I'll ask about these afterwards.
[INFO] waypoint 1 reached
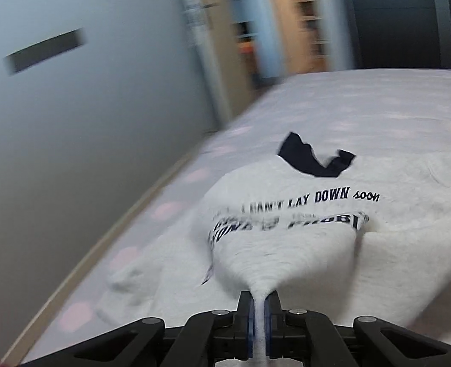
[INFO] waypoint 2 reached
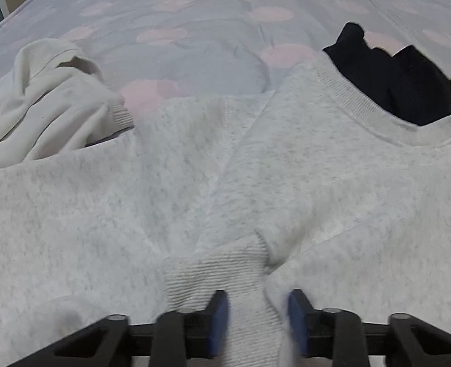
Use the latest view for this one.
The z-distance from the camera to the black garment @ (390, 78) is 0.3 m.
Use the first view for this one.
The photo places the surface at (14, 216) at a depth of 1.1 m.
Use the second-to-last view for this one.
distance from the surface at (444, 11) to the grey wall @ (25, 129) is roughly 2.7 m
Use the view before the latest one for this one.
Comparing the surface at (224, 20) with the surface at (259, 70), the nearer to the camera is the surface at (224, 20).
